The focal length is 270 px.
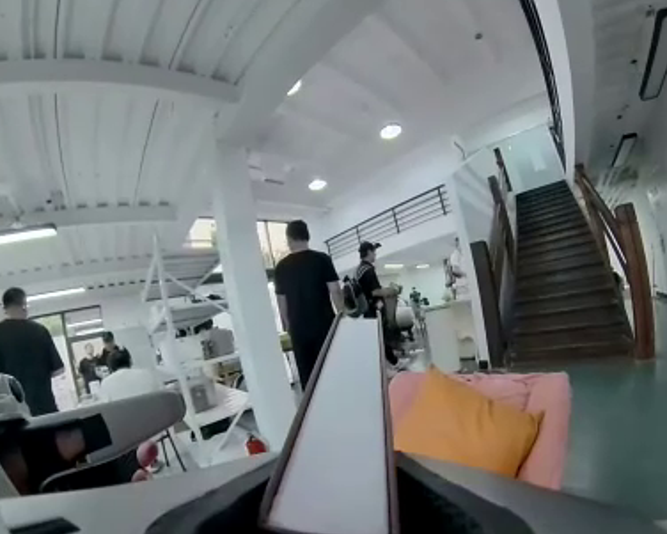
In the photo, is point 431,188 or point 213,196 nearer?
point 213,196

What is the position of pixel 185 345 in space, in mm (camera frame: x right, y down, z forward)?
(-1135, 554, 1845)

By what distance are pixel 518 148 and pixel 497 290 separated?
4764 millimetres

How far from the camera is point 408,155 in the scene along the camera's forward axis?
21.914ft

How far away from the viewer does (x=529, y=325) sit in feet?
8.064

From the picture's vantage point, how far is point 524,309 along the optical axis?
8.759ft

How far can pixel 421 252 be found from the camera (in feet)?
22.438

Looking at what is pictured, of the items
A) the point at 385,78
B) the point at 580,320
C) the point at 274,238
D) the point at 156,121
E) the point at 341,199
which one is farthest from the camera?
the point at 341,199

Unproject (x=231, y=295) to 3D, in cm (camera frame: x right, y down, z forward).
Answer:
(-69.5, 17.8, 177.1)

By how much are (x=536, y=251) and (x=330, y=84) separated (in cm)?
458.0

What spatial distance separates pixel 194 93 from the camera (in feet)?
4.925

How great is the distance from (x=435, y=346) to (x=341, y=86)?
16.402 feet

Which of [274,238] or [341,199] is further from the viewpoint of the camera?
[341,199]

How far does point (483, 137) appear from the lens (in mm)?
5668

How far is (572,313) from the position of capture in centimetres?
220.7

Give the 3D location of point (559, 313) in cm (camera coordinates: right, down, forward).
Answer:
(243.4, 39.8, 231.7)

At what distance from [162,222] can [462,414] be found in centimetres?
345.7

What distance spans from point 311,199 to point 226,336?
6.273 metres

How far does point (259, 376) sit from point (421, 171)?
6330 millimetres

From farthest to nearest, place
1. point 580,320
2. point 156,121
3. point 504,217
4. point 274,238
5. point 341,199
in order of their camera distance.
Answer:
point 341,199 → point 274,238 → point 504,217 → point 580,320 → point 156,121

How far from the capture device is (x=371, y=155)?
702.1 cm

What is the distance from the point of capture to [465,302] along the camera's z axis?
2.585 metres

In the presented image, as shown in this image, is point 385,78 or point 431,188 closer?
point 385,78
